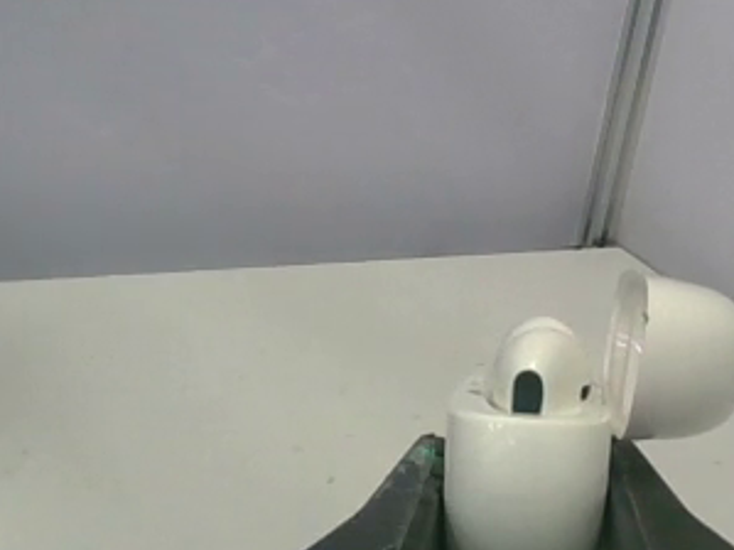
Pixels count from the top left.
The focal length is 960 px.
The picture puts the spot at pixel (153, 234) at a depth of 853mm.
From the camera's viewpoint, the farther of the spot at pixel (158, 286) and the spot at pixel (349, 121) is the spot at pixel (349, 121).
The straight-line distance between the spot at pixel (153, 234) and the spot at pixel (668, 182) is 481mm.
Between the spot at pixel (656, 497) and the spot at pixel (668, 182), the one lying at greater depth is the spot at pixel (668, 182).
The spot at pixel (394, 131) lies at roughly 896mm from the camera.
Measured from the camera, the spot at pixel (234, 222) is 876mm away.
